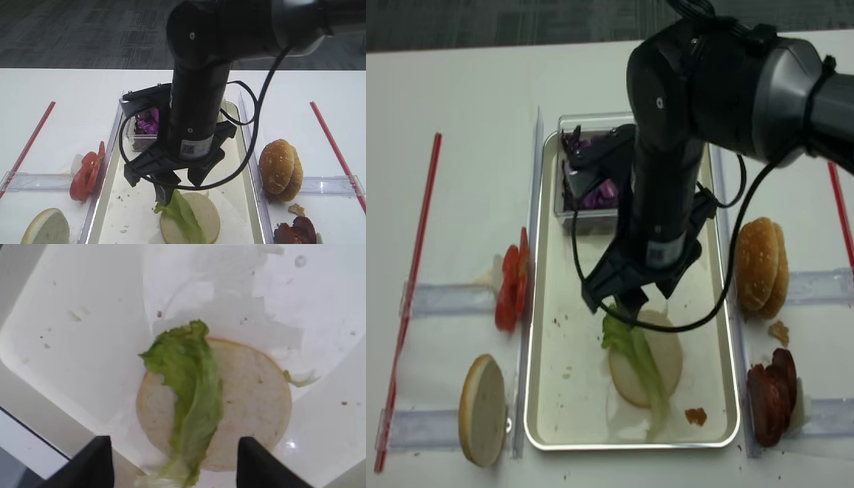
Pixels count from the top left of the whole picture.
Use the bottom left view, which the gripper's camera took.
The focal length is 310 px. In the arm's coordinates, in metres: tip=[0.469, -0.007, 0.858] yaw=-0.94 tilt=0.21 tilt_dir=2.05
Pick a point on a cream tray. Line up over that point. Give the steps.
Cream tray: pixel (67, 360)
Where the gripper would land: (190, 414)
Gap right in the picture ≈ -0.090 m
Gap up in the picture ≈ 0.010 m
Picture right, in the arm's axes = (cos(yaw), sin(yaw)) = (cos(-0.94), sin(-0.94)) = (0.590, -0.808)
Picture up, in the arm's axes = (-sin(yaw), cos(yaw)) = (0.808, 0.590)
Move = gap right · picture right + gap up · picture up = -0.090 · (0.590, -0.808) + 0.010 · (0.808, 0.590) = (-0.045, 0.079) m
Goal = tip + move = (0.469, -0.007) + (-0.045, 0.079) = (0.424, 0.072) m
Length of the move = √((-0.045)² + 0.079²) = 0.091 m
Lined up to begin with (within 0.02 m)? 0.091 ≥ 0.02, so no
